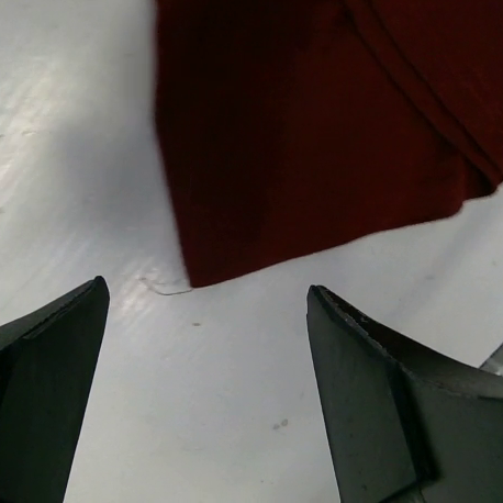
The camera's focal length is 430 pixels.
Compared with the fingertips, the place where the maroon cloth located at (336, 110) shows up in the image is higher.
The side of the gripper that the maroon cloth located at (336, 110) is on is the right.
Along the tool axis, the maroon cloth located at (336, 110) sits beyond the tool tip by 3.1 in.
